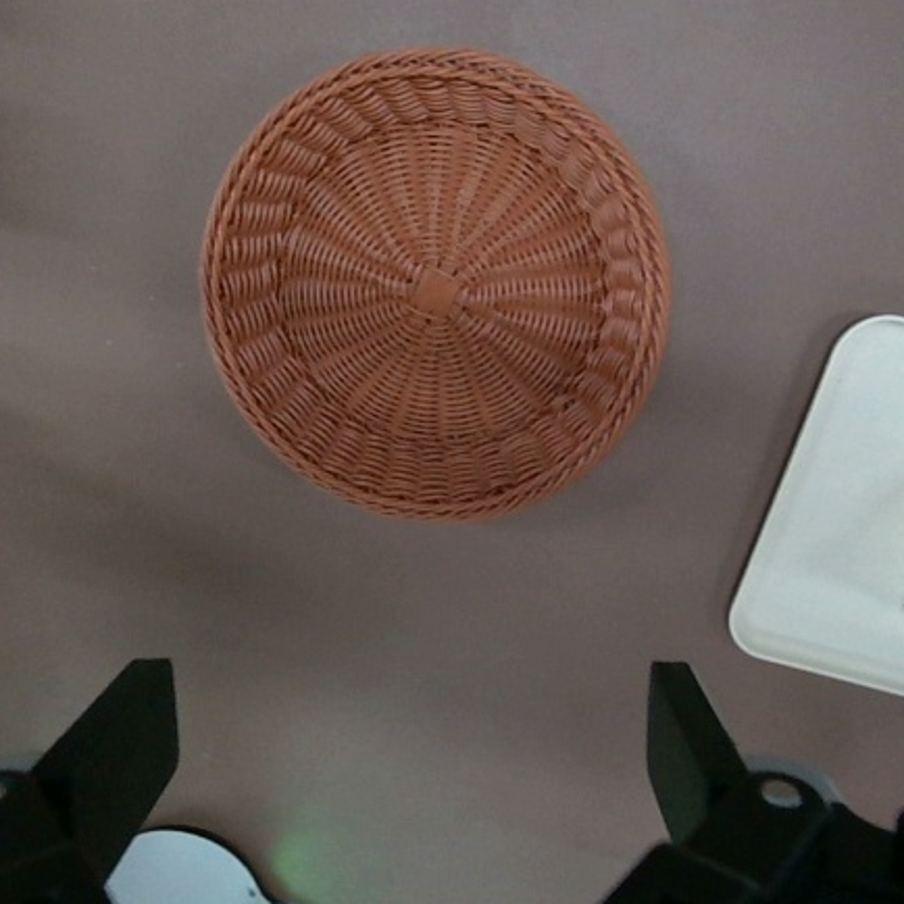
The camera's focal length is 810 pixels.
Q: Is the basket located at <434, 269> beyond where the jaws end up after a 280 millimetres advance along their pointing direction? Reply YES or NO.
A: YES
